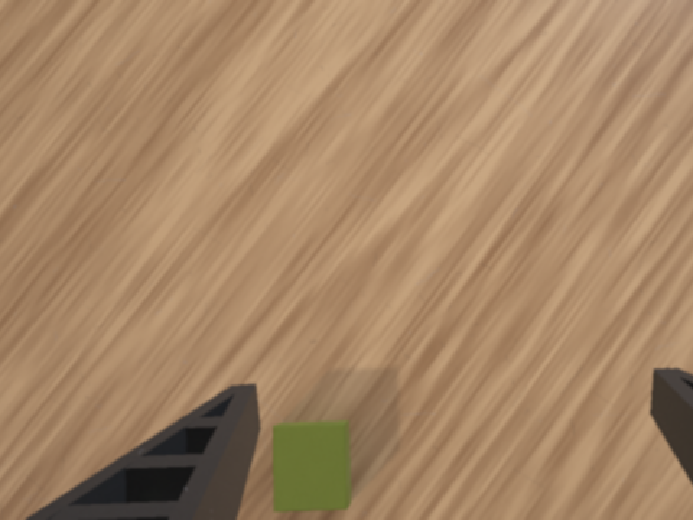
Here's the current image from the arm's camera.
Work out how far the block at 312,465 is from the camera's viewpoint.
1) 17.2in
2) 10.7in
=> 2
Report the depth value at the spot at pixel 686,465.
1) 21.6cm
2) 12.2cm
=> 2
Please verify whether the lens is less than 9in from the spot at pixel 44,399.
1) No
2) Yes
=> 1
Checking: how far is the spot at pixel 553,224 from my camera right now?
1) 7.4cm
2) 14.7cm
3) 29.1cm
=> 3
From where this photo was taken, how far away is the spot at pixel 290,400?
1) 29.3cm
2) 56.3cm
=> 1
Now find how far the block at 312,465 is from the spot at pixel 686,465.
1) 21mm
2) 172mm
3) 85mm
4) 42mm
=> 2
